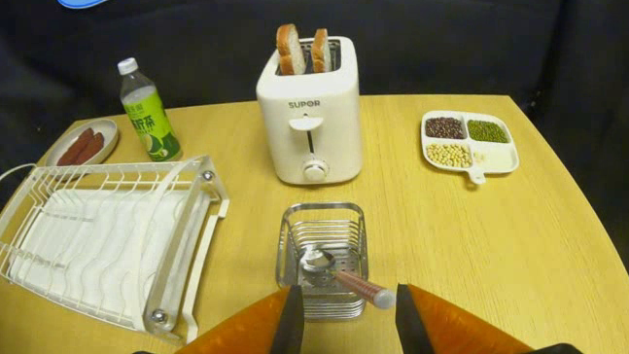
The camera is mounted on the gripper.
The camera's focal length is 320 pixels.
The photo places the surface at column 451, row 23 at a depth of 23.1 in.
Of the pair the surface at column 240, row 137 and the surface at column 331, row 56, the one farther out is the surface at column 240, row 137.
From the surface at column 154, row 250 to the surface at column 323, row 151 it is 9.7 in.
